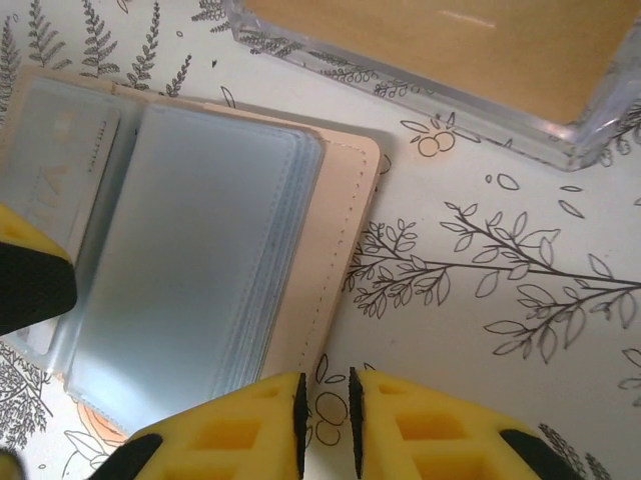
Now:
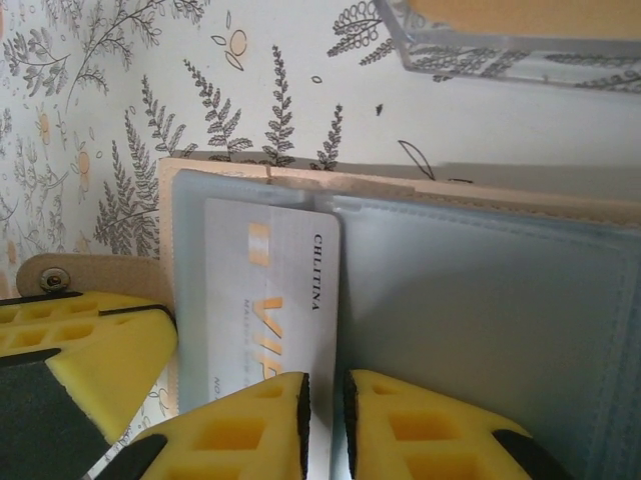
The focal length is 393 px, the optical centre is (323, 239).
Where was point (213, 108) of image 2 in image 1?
[95, 35]
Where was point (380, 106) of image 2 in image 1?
[215, 61]
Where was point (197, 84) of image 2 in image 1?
[86, 13]
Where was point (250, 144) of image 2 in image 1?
[118, 70]
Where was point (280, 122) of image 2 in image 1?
[146, 58]
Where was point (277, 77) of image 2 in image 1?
[152, 25]
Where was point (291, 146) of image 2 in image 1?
[149, 77]
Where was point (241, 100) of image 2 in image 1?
[120, 35]
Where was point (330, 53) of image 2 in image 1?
[193, 18]
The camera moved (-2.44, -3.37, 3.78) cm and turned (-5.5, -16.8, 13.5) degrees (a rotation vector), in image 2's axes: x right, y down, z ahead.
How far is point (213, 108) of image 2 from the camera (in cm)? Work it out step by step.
Match in image 1: (95, 35)
Lens distortion: small
Corrected for the turn = (95, 35) rotated by (5.5, 16.8, -13.5) degrees = (182, 58)
Shift in y = 58 - 108 = -50 px
Pixels from centre = 58 - 239 = -181 px
Depth = (focal length * move down - pixels from centre * move ahead) / shift = (393 * (-3.37) - (-181) * 3.78) / (-50) = (-1324.41 - (-684.18)) / (-50) = -640.23 / (-50) = 12.8 cm
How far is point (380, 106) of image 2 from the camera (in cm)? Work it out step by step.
Match in image 1: (215, 61)
Lens distortion: small
Corrected for the turn = (215, 61) rotated by (5.5, 16.8, -13.5) degrees = (287, 41)
Shift in x = 287 - 380 = -93 px
Pixels from centre = 287 - 323 = -36 px
Depth = (focal length * move right - pixels from centre * move ahead) / shift = (393 * (-2.44) - (-36) * 3.78) / (-93) = (-958.92 - (-136.08)) / (-93) = -822.84 / (-93) = 8.8 cm
